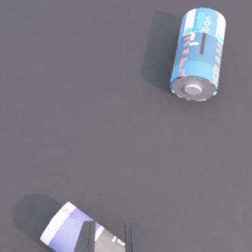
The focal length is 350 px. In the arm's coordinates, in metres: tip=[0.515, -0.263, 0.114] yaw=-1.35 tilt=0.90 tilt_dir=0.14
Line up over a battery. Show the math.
Battery: at (69, 230)
Going straight down, the gripper lands at: (97, 241)
Gap right in the image ≈ -0.016 m
Gap up in the image ≈ 0.006 m
Image right, in the arm's axes = (cos(yaw), sin(yaw)) = (cos(-1.35), sin(-1.35)) = (0.219, -0.976)
Image up, in the arm's axes = (-sin(yaw), cos(yaw)) = (0.976, 0.219)
Move = gap right × image right + gap up × image up = -0.016 × (0.219, -0.976) + 0.006 × (0.976, 0.219) = (0.002, 0.017) m
New position = tip + move = (0.515, -0.263) + (0.002, 0.017) = (0.517, -0.246) m
Length of the move = √(0.002² + 0.017²) = 0.017 m
Lined up already (within 0.02 m)? 0.017 < 0.02, so yes
